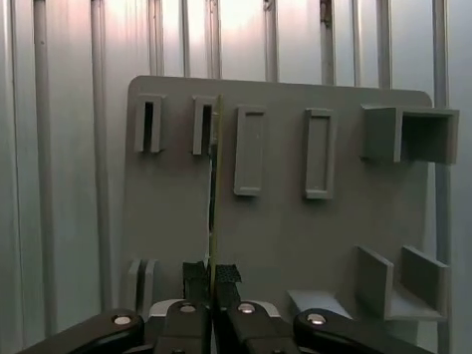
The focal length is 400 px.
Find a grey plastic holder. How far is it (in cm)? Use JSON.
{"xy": [301, 202], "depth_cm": 26.6}
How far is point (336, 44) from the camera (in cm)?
27.3
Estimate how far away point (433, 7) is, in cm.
27.6
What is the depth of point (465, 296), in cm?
27.5
